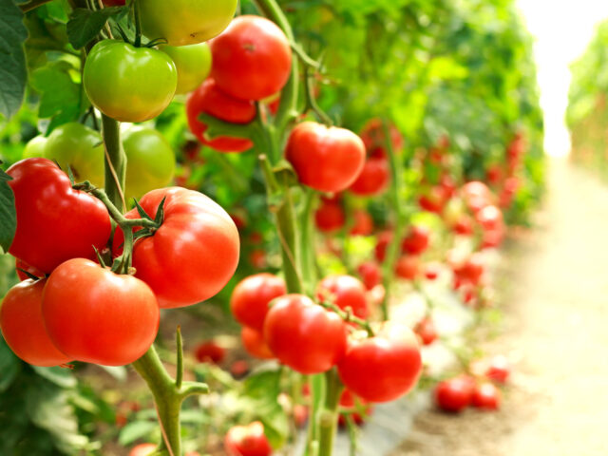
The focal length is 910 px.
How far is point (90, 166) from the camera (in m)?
0.745
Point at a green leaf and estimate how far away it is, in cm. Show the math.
Location: (88, 24)
Edge pixels: (67, 37), (125, 7)
Apparent span = √((125 − 67)² + (37 − 7)²) = 65 px
Real span ≈ 4.4 cm
Depth = focal length × real span ÷ apparent span = 910 × 4.4 ÷ 65 = 61.6 cm
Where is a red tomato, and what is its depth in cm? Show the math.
Location: (184, 247)
Edge pixels: (177, 187), (191, 304)
Apparent span = √((191 − 177)² + (304 − 187)²) = 118 px
Real span ≈ 8.3 cm
Depth = focal length × real span ÷ apparent span = 910 × 8.3 ÷ 118 = 64.0 cm
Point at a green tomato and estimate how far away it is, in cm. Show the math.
Location: (129, 81)
Edge pixels: (85, 68), (174, 93)
Apparent span = √((174 − 85)² + (93 − 68)²) = 92 px
Real span ≈ 6.3 cm
Depth = focal length × real span ÷ apparent span = 910 × 6.3 ÷ 92 = 62.3 cm
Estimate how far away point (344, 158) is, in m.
0.931
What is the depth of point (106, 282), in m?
0.594
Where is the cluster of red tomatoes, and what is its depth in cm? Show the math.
Location: (326, 334)
Edge pixels: (233, 294), (419, 372)
Apparent span = √((419 − 233)² + (372 − 294)²) = 202 px
Real span ≈ 21.2 cm
Depth = focal length × real span ÷ apparent span = 910 × 21.2 ÷ 202 = 95.5 cm
